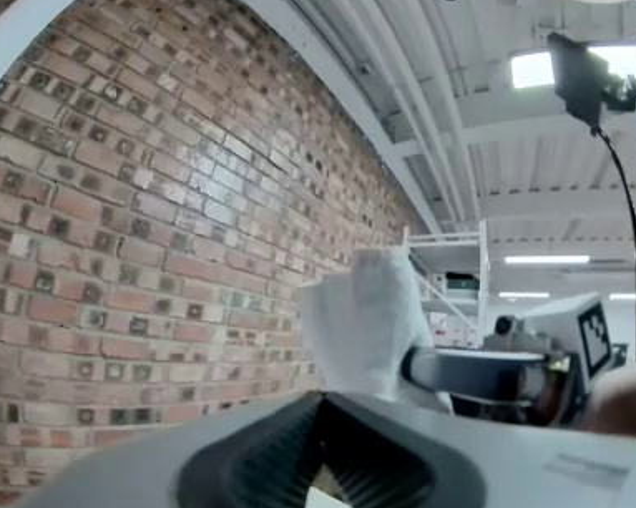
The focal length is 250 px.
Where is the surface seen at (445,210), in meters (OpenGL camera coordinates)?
(1.675, 0.590, -3.077)

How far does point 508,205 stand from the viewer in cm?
250.1

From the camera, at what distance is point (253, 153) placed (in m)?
0.853

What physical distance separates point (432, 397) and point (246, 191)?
81.1cm

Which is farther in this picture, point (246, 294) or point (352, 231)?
point (352, 231)

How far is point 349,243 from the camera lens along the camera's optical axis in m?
1.344

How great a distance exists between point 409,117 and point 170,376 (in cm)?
207.6

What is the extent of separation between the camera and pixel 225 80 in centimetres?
75.0

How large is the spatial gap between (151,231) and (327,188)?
2.769 ft

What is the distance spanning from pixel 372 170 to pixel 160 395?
65.45 inches

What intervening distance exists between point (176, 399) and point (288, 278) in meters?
0.570

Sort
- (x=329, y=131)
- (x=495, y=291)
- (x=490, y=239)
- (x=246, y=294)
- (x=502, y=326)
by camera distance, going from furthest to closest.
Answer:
(x=495, y=291) > (x=490, y=239) > (x=329, y=131) > (x=246, y=294) > (x=502, y=326)

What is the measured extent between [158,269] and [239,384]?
0.456m

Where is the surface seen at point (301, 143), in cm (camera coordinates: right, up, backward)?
(-7.2, 49.7, -107.2)

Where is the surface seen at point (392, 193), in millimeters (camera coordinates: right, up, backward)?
(582, 476, -1891)

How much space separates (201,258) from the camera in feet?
2.241

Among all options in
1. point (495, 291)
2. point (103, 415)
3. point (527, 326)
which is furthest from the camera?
point (495, 291)

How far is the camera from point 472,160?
223.4 cm

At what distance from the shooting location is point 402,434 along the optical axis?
64 mm

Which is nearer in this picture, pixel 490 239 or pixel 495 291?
pixel 490 239

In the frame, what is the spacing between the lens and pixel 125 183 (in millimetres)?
518

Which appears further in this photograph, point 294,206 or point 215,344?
point 294,206

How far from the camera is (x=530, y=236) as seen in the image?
123.03 inches
